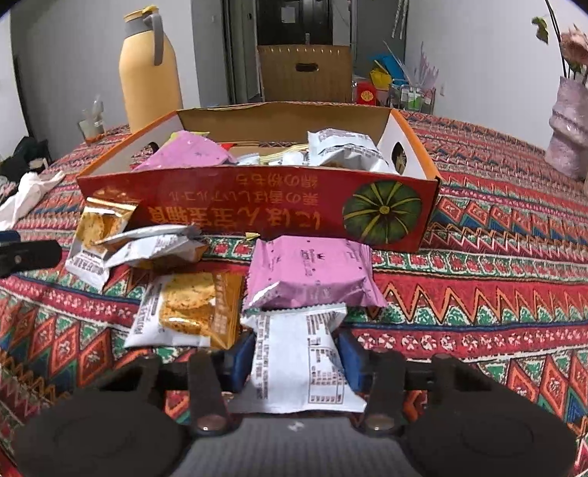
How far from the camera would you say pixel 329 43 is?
385.9 cm

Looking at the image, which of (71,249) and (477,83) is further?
(477,83)

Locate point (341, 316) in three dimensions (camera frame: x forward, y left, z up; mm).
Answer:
(139, -24, -39)

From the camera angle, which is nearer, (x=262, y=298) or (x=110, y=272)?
(x=262, y=298)

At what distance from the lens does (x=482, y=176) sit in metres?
0.362

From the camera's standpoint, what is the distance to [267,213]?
0.732ft

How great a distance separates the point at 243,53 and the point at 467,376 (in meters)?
4.519

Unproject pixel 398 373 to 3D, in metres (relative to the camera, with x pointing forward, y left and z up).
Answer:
(0.075, -0.031, -0.039)

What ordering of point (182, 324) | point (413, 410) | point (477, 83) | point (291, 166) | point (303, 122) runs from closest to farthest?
1. point (413, 410)
2. point (182, 324)
3. point (291, 166)
4. point (303, 122)
5. point (477, 83)

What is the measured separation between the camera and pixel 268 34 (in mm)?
3846

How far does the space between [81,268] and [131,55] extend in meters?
0.528

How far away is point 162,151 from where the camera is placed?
0.819 feet

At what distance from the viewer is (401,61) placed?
7.937 ft

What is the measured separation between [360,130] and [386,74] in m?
2.464

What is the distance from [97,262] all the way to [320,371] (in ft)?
0.725

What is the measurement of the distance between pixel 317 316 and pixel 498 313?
15.0cm

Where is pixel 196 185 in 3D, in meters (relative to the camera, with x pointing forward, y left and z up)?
(0.213, 0.075, 0.043)

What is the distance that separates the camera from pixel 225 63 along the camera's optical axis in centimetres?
299.8

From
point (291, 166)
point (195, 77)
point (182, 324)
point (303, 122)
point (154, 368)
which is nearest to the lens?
point (154, 368)

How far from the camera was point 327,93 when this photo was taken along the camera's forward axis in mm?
1110

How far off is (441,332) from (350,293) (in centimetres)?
7.0

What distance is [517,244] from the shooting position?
0.237 m

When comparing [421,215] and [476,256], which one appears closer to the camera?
[421,215]
